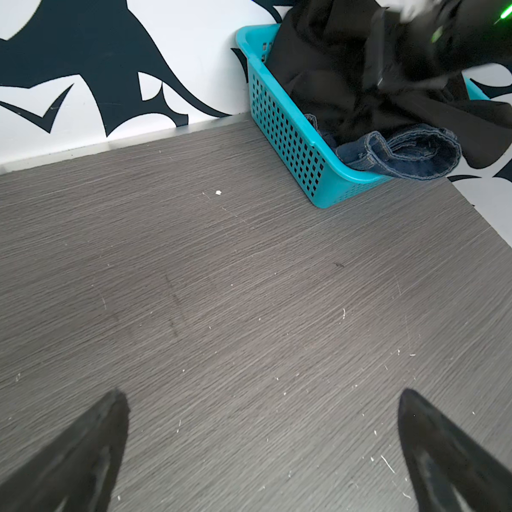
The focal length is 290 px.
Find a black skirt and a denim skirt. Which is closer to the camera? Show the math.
Black skirt: pixel (334, 65), depth ≈ 37.3 cm
Denim skirt: pixel (410, 152), depth ≈ 30.2 cm
Comparison: 30.2 < 37.3
Answer: denim skirt
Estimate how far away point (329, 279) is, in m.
0.360
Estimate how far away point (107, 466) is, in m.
0.086
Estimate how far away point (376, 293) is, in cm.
36.5
